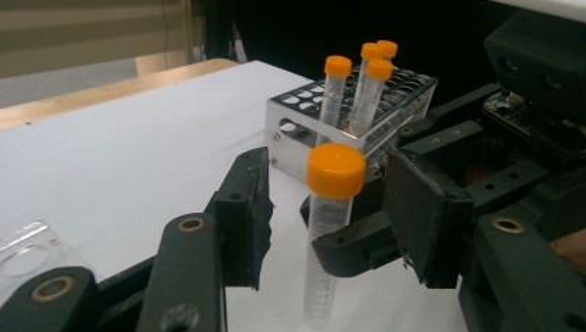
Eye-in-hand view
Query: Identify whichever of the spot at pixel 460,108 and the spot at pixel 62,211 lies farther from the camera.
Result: The spot at pixel 62,211 is the farther one.
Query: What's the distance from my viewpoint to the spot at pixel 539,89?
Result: 12.7 cm from the camera.
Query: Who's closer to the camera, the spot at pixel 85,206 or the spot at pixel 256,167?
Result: The spot at pixel 256,167 sits closer.
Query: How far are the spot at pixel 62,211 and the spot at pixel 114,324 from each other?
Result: That's roughly 24.8 cm.
